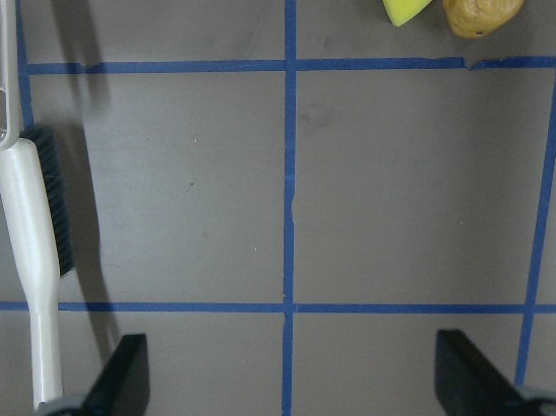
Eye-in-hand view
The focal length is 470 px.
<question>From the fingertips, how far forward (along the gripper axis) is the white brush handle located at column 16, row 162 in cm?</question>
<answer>~23.0 centimetres.</answer>
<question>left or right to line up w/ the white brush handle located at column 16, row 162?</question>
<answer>Left.</answer>
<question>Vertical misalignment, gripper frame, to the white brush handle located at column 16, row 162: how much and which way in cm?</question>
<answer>Up by 4.3 centimetres.</answer>
